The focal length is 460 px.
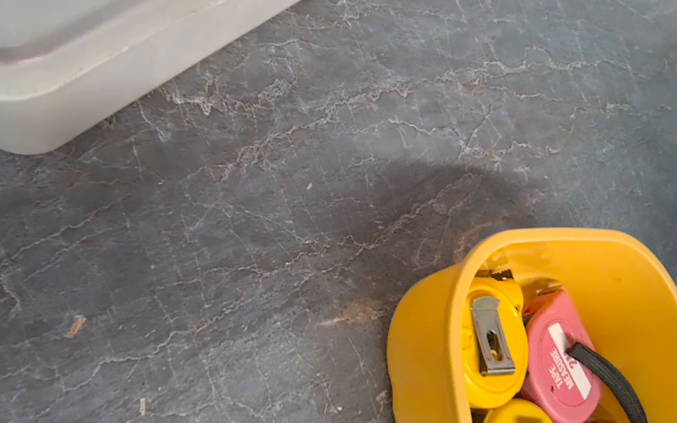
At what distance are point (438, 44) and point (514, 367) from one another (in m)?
0.20

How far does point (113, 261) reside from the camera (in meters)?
0.18

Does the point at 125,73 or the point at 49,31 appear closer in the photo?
the point at 49,31

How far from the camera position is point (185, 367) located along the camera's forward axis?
18.7cm

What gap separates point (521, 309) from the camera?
27.1 centimetres

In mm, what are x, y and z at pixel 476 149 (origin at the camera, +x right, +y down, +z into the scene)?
(89, -38, 305)

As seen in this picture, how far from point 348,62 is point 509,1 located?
0.573 ft

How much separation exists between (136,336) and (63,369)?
27mm

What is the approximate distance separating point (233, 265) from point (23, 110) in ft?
0.33

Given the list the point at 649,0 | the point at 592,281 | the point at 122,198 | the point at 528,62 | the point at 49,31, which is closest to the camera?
the point at 49,31

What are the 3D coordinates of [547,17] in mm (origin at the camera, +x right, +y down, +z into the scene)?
(170, -149, 387)

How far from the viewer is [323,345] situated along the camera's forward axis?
0.22 meters

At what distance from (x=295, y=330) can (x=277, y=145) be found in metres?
0.09

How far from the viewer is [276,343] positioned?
0.21 m

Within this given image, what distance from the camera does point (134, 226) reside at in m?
0.19

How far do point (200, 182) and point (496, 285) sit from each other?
0.519 feet

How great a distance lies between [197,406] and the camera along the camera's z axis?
18.6 centimetres

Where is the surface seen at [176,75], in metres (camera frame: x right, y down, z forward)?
(-0.076, -0.060, 0.211)

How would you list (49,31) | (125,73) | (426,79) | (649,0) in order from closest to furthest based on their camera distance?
1. (49,31)
2. (125,73)
3. (426,79)
4. (649,0)

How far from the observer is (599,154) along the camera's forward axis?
0.37 metres

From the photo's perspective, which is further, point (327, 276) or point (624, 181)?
point (624, 181)

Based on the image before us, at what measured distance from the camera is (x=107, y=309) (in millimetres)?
178

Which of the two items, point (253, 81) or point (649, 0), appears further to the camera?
point (649, 0)
